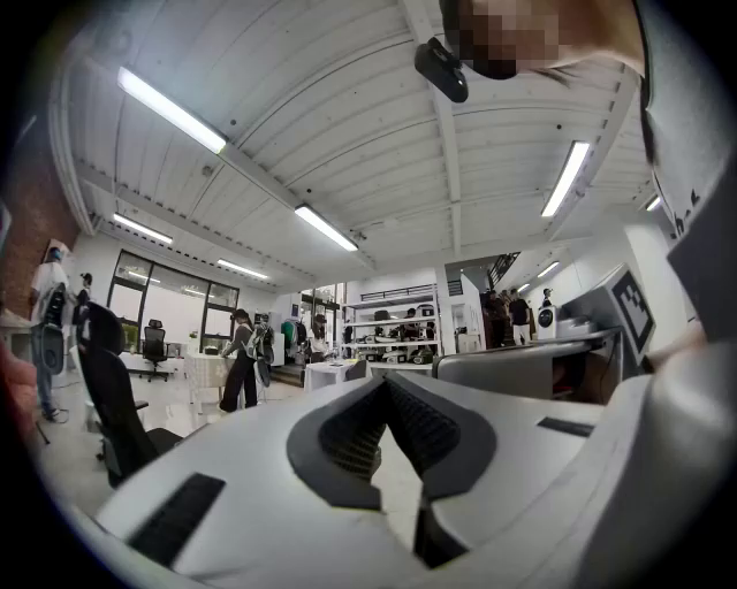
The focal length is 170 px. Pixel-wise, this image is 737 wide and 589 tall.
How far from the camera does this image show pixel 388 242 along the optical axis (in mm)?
3118

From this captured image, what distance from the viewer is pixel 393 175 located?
171.5 centimetres

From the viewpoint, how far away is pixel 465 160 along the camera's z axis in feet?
4.807

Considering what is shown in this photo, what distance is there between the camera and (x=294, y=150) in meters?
1.295

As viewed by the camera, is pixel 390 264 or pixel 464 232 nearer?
pixel 464 232

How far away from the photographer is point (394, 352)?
3.009m

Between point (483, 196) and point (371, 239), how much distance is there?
6.181ft

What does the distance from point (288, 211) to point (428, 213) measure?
1.997 metres

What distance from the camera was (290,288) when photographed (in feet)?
15.354

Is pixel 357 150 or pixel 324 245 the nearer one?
pixel 357 150

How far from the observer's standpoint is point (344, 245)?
259.3 centimetres

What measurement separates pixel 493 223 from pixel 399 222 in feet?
5.330

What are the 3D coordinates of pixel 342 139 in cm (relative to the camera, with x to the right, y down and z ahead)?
(-32.8, -138.3, 127.2)

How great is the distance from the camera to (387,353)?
9.961 ft

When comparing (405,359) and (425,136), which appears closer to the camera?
(425,136)

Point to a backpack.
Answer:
(252, 344)

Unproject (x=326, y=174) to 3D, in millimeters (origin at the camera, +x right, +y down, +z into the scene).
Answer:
(-565, -1272, 1639)

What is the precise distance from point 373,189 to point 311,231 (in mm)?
1311
